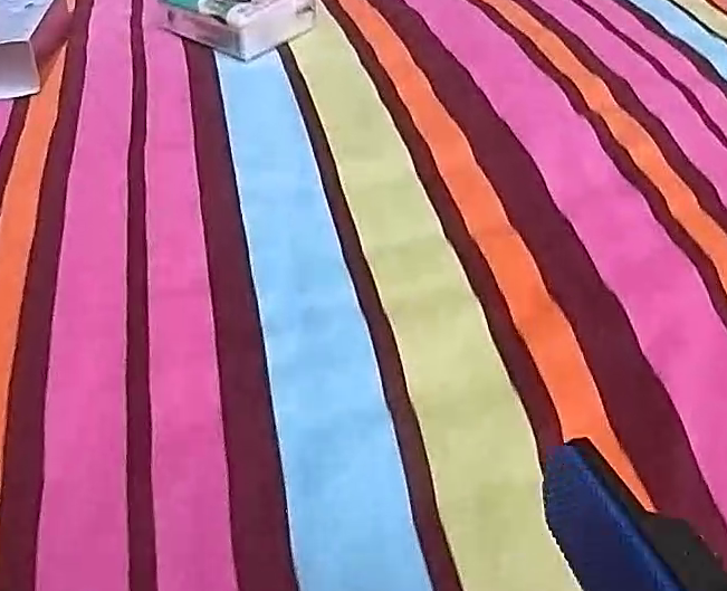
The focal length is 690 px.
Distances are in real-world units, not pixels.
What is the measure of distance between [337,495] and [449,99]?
18.8 cm

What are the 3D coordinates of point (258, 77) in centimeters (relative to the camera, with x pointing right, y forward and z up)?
(-4.8, 30.4, 10.1)

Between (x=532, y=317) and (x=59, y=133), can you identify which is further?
(x=59, y=133)

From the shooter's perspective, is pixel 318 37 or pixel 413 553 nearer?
pixel 413 553

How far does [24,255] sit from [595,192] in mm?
215

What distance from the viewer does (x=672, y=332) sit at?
0.678ft

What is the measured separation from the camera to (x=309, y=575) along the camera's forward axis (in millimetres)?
156

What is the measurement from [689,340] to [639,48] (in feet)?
0.654

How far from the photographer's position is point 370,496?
0.171 m

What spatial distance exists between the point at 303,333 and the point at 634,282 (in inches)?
4.45

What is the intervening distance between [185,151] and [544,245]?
0.474ft

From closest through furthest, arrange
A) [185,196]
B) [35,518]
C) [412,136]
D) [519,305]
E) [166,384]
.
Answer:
[35,518], [166,384], [519,305], [185,196], [412,136]

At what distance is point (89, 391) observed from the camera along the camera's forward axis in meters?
0.189

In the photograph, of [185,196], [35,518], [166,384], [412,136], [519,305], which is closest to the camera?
[35,518]

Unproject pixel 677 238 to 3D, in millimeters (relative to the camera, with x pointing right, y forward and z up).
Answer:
(118, 236, 19)

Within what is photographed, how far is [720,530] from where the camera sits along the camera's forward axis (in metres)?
0.161

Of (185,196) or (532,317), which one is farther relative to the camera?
(185,196)

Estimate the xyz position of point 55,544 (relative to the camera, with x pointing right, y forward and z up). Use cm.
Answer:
(-7.7, 15.6, -6.6)

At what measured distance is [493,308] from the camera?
0.699 feet

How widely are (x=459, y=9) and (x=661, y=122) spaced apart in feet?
0.457

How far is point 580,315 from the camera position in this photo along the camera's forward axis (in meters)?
0.211

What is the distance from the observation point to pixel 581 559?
0.099 metres

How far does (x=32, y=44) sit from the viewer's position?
28.7 centimetres
